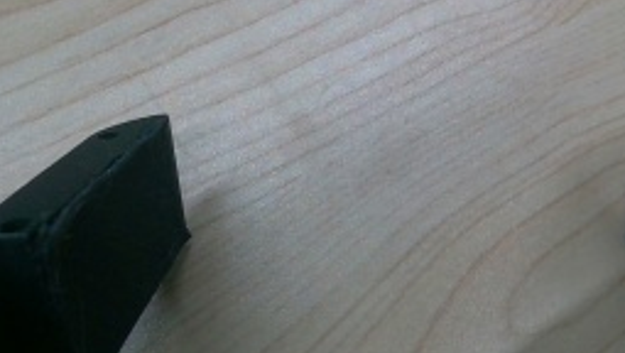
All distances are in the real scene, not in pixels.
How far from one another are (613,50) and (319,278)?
0.276 ft

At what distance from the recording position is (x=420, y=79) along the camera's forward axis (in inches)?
4.57

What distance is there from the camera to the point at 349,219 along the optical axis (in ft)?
0.350

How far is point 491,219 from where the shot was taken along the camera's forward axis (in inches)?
4.08

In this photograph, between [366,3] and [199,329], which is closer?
[199,329]

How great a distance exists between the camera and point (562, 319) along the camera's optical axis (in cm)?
9.6

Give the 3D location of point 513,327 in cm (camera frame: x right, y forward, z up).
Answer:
(3.8, 9.6, -2.8)

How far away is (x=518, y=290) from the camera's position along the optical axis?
3.87 inches

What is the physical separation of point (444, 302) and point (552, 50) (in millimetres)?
63

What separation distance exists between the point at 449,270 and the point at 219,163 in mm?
52

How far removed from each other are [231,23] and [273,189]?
0.140 feet

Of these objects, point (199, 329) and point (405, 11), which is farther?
point (405, 11)

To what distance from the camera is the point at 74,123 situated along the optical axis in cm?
12.0

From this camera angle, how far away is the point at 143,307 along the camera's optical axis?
0.083 meters

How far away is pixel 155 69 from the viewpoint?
123 millimetres

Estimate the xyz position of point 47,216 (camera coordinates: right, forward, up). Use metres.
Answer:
(-0.030, 0.065, -0.005)

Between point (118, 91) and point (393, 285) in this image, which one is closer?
point (393, 285)

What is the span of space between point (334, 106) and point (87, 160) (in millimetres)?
54

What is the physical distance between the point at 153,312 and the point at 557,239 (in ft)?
0.260

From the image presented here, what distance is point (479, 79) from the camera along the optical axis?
115mm

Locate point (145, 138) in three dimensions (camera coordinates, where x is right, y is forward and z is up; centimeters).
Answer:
(-2.5, 8.3, 0.6)
